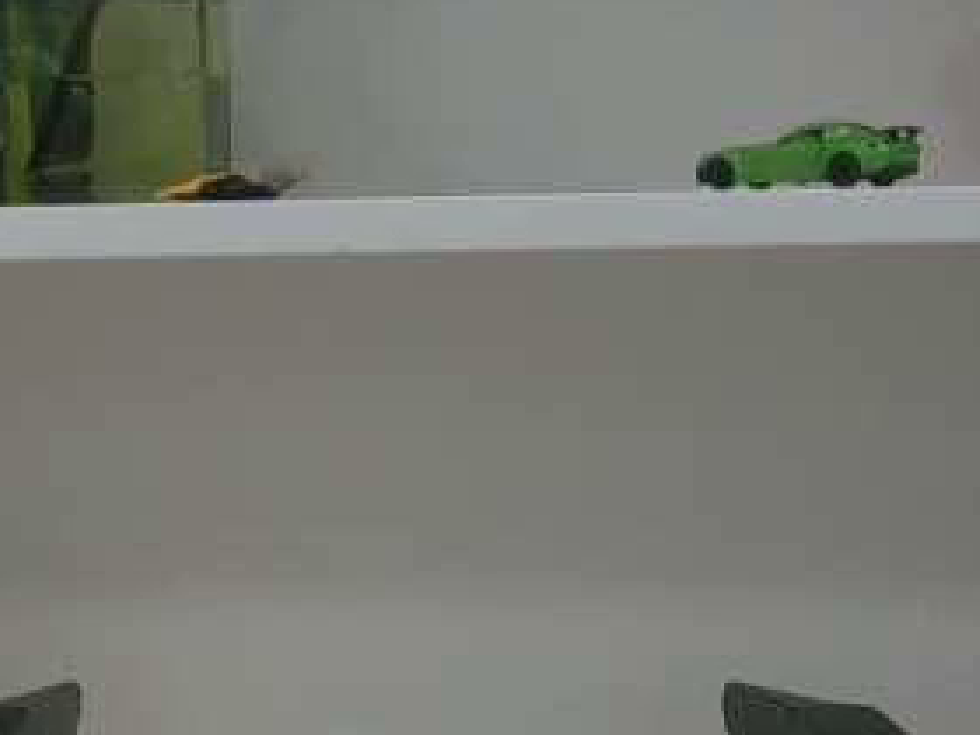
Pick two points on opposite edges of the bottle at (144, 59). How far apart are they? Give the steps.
Actual size ≈ 9.1 cm
Opposite edges: (9, 63), (225, 58)
Apparent size = √((225 − 9)² + (63 − 58)²) = 216 px
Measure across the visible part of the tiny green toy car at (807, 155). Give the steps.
Actual size ≈ 7.6 cm
Opposite edges: (708, 155), (922, 155)
Apparent size = 922 − 708 = 214 px
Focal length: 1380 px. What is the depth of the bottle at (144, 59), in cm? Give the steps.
Depth = focal length × actual size / apparent size = 1380 × 9.1 / 216 = 58.1 cm
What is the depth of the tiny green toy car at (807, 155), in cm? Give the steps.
Depth = focal length × actual size / apparent size = 1380 × 7.6 / 214 = 49.0 cm
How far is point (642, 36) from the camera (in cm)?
66.9
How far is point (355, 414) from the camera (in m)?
0.71
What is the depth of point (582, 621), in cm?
71.3
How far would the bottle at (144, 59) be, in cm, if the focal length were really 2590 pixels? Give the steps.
Depth = focal length × actual size / apparent size = 2590 × 9.1 / 216 = 109.1 cm
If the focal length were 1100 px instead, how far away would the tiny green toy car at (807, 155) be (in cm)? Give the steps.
Depth = focal length × actual size / apparent size = 1100 × 7.6 / 214 = 39.1 cm
